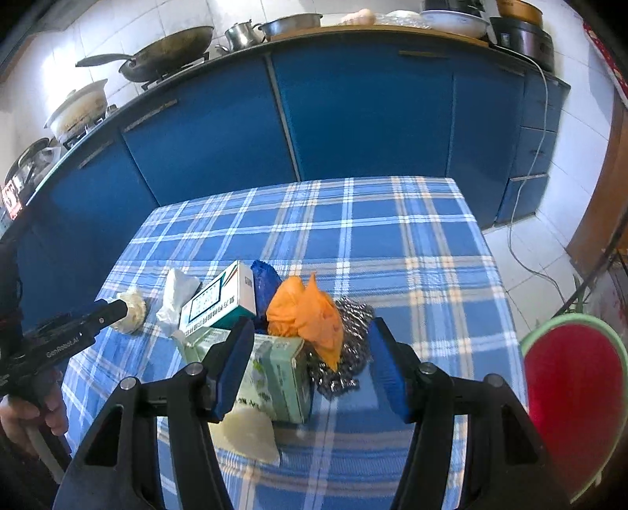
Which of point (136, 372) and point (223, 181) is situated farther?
point (223, 181)

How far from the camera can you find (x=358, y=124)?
0.507 metres

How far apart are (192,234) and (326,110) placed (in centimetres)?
39.4

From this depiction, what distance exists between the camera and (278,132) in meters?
0.491

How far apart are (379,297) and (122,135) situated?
0.633 metres

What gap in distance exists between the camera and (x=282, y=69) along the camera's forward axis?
38.4 cm

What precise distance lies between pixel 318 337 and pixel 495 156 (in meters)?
0.917

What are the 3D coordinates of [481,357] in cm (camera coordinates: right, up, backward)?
(13.3, -7.7, -14.3)

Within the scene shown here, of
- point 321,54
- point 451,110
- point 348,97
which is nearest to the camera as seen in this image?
point 321,54

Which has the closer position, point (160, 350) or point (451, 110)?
point (160, 350)

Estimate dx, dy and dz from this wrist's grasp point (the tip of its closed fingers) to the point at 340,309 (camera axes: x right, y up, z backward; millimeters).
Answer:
(19, 3, -33)

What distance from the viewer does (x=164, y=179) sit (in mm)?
499

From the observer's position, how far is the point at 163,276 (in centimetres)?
28.2

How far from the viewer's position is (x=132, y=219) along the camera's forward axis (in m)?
0.542

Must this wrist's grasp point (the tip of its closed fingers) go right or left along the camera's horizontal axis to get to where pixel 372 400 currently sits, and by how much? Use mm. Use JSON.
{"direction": "right", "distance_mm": 42}

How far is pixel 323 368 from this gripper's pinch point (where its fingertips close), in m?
0.034

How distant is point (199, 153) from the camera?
0.481 m

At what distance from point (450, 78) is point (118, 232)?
41.03 inches

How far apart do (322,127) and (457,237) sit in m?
0.414

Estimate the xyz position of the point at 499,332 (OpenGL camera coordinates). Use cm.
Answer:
(15.7, -6.1, -15.0)

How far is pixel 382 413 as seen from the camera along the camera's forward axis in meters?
0.138

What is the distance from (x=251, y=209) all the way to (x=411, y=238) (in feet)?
0.726

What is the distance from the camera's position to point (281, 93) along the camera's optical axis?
0.424m

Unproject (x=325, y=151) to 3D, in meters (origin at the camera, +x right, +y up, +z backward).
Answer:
(0.035, 0.264, -0.547)

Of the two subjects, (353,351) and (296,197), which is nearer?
(353,351)

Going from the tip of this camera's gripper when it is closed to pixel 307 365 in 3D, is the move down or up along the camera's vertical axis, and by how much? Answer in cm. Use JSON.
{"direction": "down", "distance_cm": 3.0}

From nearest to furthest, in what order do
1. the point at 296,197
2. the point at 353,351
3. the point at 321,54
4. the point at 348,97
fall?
the point at 353,351 → the point at 296,197 → the point at 321,54 → the point at 348,97
